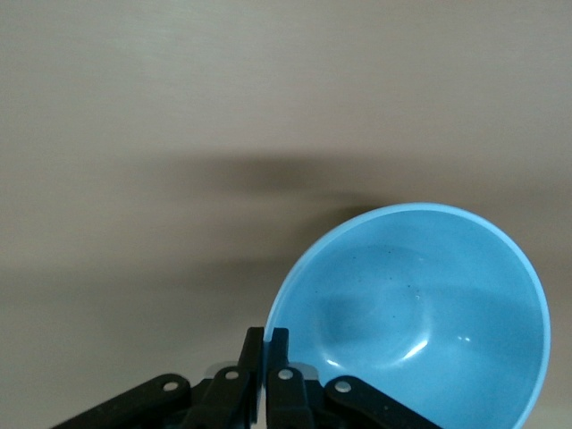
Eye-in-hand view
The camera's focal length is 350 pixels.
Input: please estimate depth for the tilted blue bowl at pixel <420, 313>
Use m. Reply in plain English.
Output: Looks like 0.181 metres.
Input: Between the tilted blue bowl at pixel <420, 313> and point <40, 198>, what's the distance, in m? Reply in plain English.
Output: Estimated: 0.275 metres.
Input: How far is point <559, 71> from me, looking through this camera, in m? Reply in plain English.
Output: I'd estimate 0.278 metres.
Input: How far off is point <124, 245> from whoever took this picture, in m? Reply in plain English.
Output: Approximately 0.279 metres.
